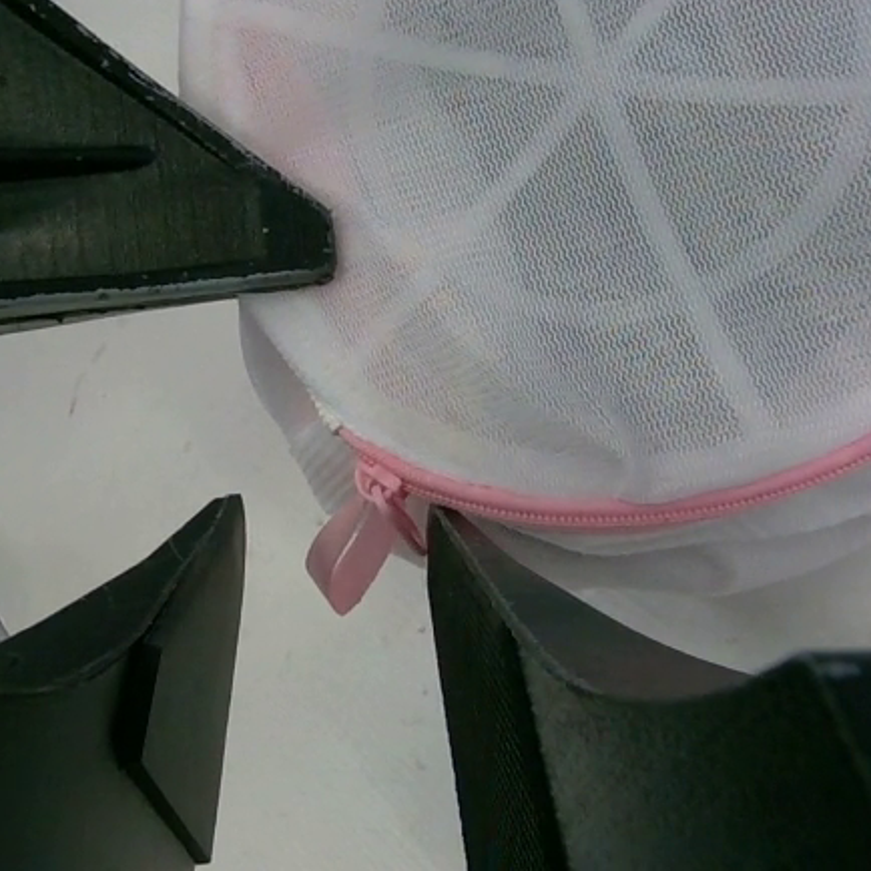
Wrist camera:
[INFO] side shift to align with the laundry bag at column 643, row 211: right: 0.05 m
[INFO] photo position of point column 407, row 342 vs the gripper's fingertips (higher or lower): higher
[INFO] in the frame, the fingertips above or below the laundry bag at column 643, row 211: below
